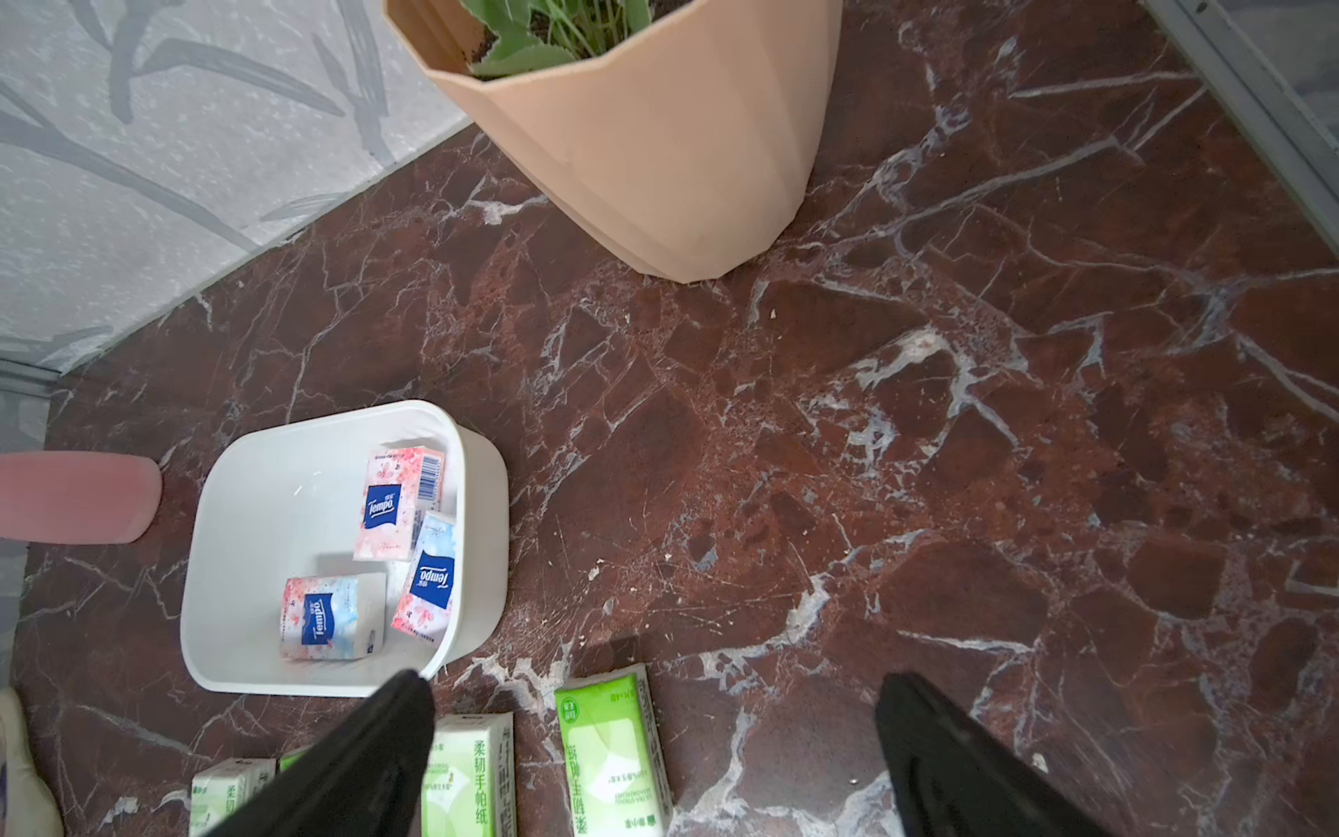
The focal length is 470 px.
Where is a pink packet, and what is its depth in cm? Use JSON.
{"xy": [402, 492], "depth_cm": 33.5}
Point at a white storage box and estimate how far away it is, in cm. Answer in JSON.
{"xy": [281, 498], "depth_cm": 39.6}
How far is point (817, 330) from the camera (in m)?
0.294
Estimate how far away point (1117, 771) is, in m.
0.211
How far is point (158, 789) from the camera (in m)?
0.399
